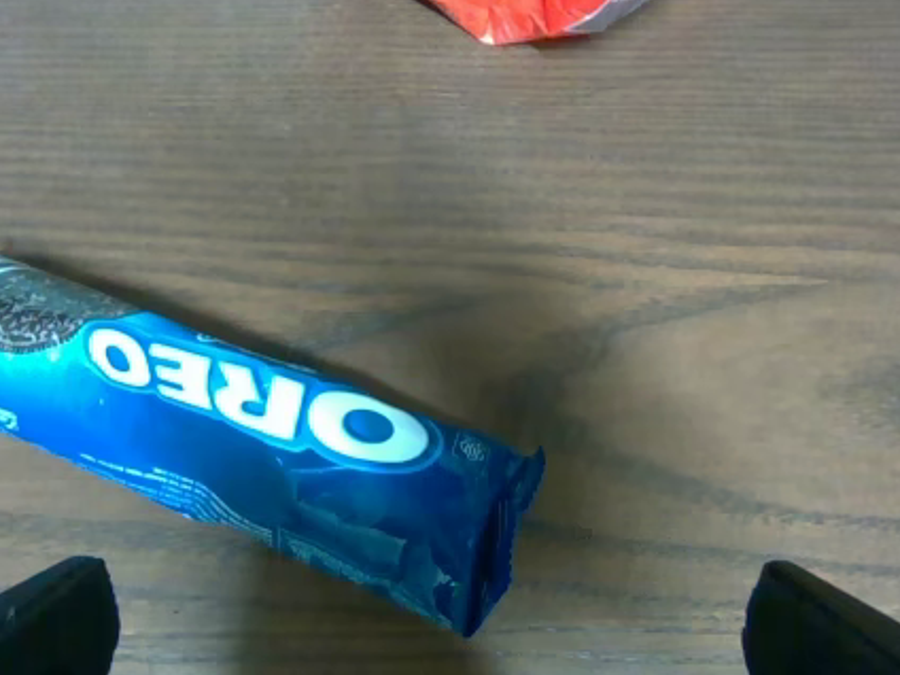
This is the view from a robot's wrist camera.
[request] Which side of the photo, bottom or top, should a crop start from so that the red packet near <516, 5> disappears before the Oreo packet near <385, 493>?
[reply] Top
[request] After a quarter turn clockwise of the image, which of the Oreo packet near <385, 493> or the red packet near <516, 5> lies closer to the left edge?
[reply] The Oreo packet
